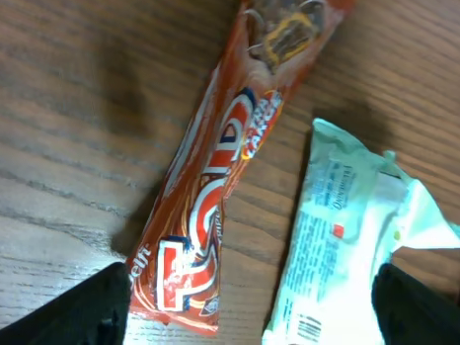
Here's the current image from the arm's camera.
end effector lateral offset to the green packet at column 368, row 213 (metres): 0.05 right
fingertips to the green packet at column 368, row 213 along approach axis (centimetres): 4
